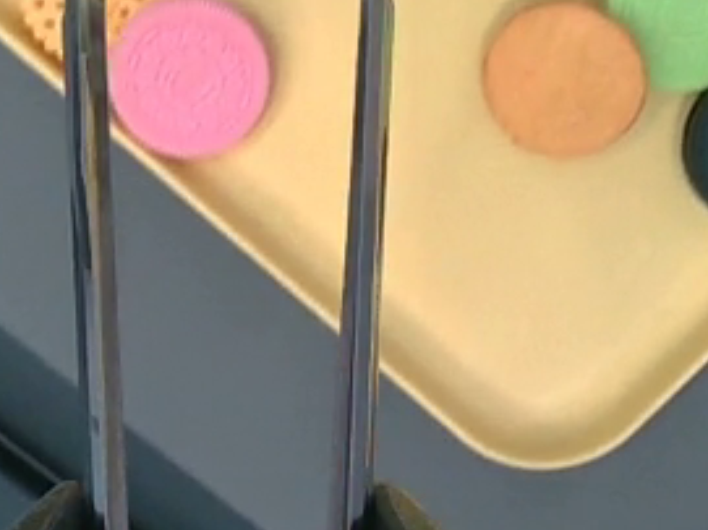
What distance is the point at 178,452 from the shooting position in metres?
0.32

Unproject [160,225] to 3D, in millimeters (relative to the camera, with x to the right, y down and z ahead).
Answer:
(-59, -12, 309)

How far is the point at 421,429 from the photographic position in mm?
318

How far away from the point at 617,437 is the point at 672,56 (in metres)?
0.11

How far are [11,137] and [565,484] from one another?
200mm

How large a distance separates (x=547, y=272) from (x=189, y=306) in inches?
4.23

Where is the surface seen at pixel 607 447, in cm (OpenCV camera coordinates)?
(7.3, 5.4, 30.4)

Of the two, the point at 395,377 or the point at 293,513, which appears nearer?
the point at 395,377

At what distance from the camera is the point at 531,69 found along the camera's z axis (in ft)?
0.95

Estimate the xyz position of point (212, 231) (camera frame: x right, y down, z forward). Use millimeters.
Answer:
(-43, -10, 309)

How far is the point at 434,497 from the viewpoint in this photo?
0.32 m

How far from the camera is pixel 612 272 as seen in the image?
30.7 centimetres

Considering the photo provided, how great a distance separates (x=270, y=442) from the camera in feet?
1.05

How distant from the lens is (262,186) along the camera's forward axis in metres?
0.30

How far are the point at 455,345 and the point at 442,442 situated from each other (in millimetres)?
31

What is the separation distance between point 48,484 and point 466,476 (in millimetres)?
137

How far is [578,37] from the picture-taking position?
283mm

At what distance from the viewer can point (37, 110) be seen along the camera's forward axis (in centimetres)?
30.4

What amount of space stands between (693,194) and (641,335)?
0.140ft
